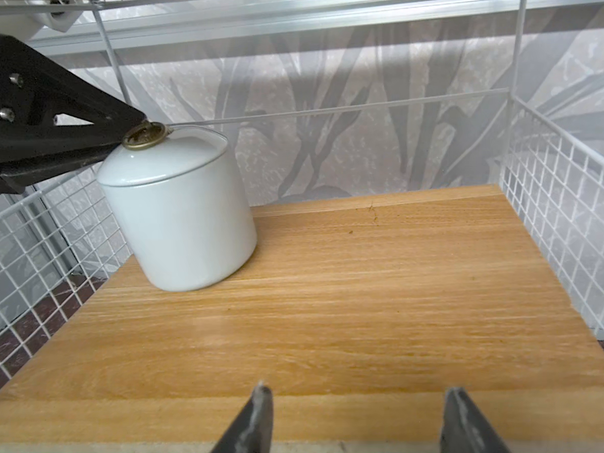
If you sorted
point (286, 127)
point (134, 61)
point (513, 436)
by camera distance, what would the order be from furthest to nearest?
point (134, 61)
point (286, 127)
point (513, 436)

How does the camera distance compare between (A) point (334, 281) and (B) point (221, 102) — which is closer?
(A) point (334, 281)

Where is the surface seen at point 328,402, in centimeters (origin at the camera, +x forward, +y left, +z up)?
(15.6, -1.3, -7.2)

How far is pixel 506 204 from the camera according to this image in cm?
24.4

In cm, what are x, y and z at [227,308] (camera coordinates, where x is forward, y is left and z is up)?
(22.2, 4.3, -4.5)

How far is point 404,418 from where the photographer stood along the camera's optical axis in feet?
0.464

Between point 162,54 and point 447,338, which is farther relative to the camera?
point 162,54

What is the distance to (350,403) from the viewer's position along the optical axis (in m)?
0.153

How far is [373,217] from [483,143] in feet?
0.686

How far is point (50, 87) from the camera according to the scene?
229 millimetres

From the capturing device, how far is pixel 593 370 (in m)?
0.134

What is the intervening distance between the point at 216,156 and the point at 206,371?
113 millimetres

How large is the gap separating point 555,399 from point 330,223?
0.177 metres

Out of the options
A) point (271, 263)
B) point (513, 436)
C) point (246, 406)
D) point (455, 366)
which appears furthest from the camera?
point (271, 263)

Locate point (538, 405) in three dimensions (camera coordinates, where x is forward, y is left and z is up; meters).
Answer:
(0.130, -0.096, -0.068)

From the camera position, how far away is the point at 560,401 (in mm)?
128

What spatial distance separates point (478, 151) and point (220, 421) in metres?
0.367

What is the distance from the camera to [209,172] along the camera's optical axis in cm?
21.7

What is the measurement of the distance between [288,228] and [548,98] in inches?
11.98

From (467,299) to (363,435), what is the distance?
0.088m

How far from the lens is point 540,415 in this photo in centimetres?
12.7

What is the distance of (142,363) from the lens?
20.4 centimetres

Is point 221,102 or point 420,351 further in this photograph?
point 221,102
